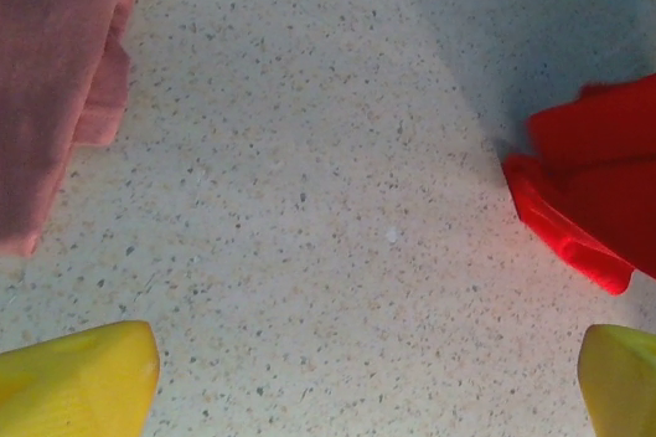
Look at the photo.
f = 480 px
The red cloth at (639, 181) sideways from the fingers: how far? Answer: right: 16.7 centimeters
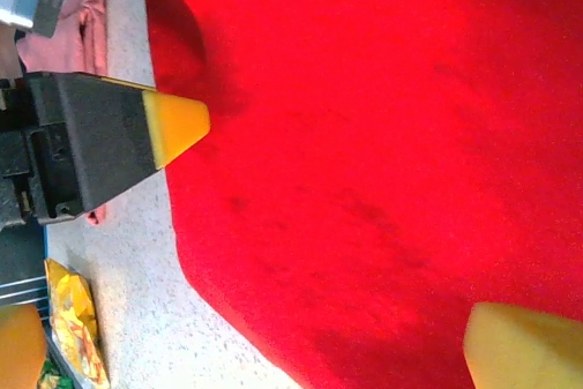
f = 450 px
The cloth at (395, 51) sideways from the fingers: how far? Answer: right: 5.0 centimeters
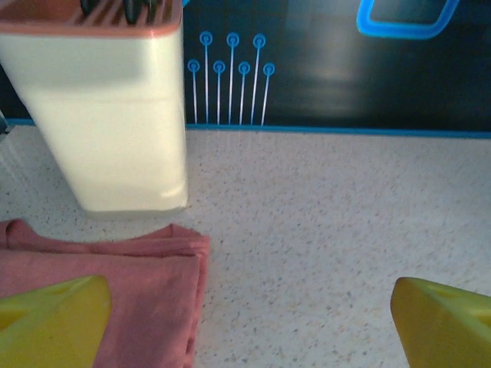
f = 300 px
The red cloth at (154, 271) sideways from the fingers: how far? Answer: left: 8.3 centimeters
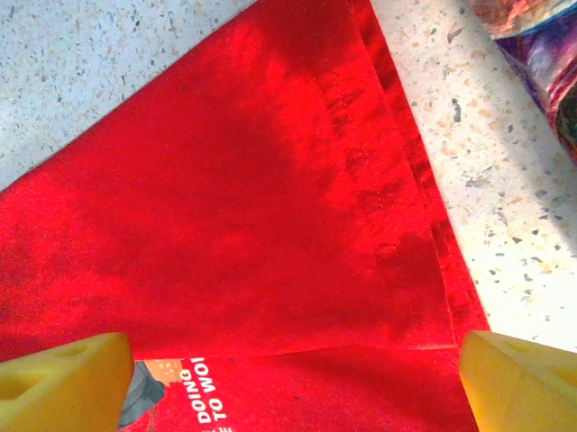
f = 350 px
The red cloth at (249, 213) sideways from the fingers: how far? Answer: left: 2.0 centimeters
